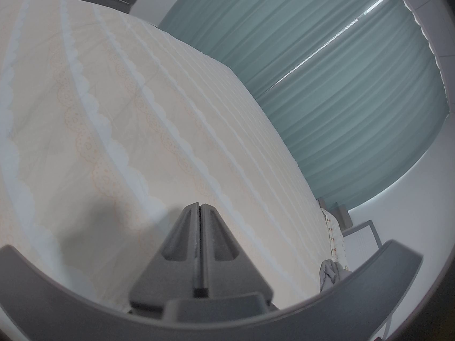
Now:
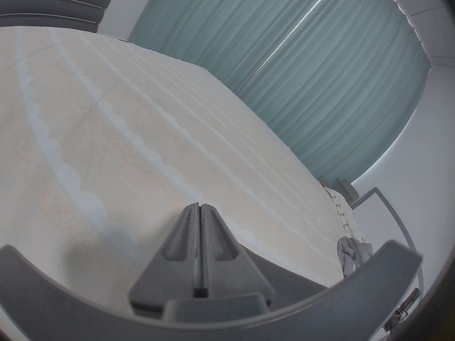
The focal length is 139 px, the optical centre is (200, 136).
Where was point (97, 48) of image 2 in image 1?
[138, 34]
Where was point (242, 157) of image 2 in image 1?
[254, 162]
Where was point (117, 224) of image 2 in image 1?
[155, 200]
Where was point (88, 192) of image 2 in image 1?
[134, 168]
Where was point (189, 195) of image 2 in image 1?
[211, 186]
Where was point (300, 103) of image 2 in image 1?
[315, 121]
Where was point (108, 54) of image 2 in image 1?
[148, 41]
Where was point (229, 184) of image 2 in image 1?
[242, 183]
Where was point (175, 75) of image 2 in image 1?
[204, 72]
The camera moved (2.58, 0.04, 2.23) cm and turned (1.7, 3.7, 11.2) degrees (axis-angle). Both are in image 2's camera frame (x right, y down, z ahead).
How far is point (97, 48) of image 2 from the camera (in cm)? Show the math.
Same point in image 1: (138, 34)
Lens distortion: too large to triangulate
Estimated depth ≈ 22.6 cm
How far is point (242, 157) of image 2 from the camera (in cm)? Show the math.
Same point in image 1: (254, 162)
Lens distortion: small
Corrected for the turn = (254, 162) rotated by (-1.7, -3.7, -11.2) degrees = (248, 156)
Shift in x = 248 - 242 = 6 px, too small to triangulate
Estimated depth ≈ 27.5 cm
